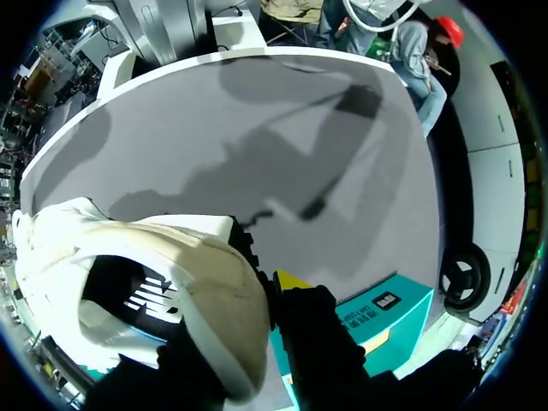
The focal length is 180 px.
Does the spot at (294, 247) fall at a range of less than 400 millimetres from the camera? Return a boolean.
True
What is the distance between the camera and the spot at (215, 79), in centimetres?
About 31.3 centimetres
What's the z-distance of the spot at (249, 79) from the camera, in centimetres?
About 32.4 centimetres
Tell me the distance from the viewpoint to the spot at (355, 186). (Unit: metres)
About 0.358 metres
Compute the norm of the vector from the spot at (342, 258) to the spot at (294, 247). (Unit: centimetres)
About 11.7 centimetres
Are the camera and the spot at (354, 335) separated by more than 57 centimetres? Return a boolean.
False
